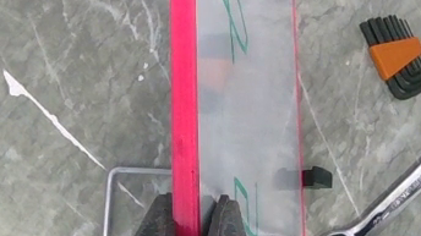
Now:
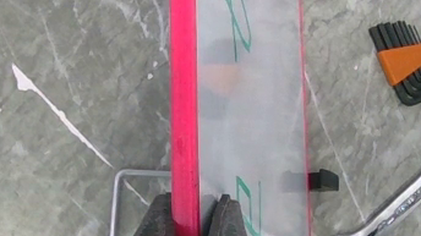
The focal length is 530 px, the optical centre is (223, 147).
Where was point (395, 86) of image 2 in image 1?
[388, 80]
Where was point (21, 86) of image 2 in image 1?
[13, 91]
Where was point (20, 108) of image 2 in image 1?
[12, 113]
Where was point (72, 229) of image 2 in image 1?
[67, 231]
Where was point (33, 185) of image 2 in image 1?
[27, 189]
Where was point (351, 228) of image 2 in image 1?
[347, 223]
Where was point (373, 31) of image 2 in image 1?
[364, 26]
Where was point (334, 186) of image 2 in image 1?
[328, 183]
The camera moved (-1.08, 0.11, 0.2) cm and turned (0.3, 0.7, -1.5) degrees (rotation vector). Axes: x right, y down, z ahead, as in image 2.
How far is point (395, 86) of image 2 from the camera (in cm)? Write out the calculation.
In image 1: (388, 80)
Lens distortion: small
Without the rotation = (388, 80) rotated by (-0.3, -0.7, 1.5) degrees = (382, 87)
Shift in x = 382 - 395 = -13 px
Pixels from centre = 382 - 223 = 159 px
Depth = (focal length × move right - pixels from centre × move ahead) / shift = (530 × (-1.08) - 159 × 0.2) / (-13) = (-572.4 - 31.8) / (-13) = -604.2 / (-13) = 46.5 cm
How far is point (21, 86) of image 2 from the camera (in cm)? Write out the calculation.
In image 1: (13, 91)
Lens distortion: small
Without the rotation = (13, 91) rotated by (-0.3, -0.7, 1.5) degrees = (7, 88)
Shift in x = 7 - 21 = -14 px
Pixels from centre = 7 - 223 = -216 px
Depth = (focal length × move right - pixels from centre × move ahead) / shift = (530 × (-1.08) - (-216) × 0.2) / (-14) = (-572.4 - (-43.2)) / (-14) = -529.2 / (-14) = 37.8 cm
